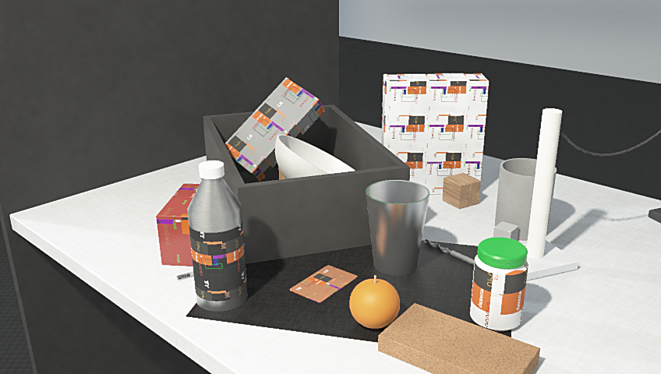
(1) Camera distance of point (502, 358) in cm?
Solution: ~71.0 cm.
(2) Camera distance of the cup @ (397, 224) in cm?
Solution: ~88.0 cm.
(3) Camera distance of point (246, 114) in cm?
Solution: ~125.7 cm.
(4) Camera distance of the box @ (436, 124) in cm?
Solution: ~114.2 cm.
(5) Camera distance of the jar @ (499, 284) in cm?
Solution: ~76.3 cm.
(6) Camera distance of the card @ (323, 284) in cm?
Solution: ~89.9 cm.
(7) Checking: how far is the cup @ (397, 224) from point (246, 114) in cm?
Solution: ~49.0 cm.
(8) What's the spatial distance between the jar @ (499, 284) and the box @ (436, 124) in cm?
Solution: ~43.9 cm.
